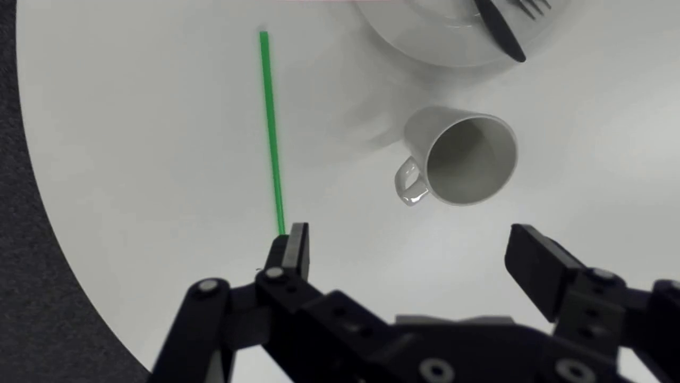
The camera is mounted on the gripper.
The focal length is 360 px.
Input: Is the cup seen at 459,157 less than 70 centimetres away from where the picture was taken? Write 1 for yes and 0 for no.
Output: 1
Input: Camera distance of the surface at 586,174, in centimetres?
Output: Approx. 46.2 centimetres.
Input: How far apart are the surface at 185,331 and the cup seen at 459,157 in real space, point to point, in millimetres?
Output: Approx. 354 millimetres.
